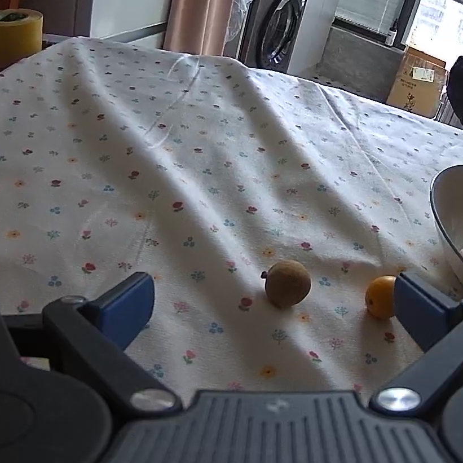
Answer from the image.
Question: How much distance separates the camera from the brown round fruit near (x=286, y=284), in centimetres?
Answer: about 21.8 centimetres

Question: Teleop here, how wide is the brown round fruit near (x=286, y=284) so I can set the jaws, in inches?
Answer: about 1.0 inches

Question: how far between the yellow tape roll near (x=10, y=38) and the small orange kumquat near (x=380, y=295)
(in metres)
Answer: about 0.437 metres

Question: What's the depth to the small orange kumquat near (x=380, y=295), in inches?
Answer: about 9.0 inches

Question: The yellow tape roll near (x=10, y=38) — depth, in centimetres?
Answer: about 37.4 centimetres

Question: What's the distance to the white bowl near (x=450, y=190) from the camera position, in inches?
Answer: about 12.9 inches

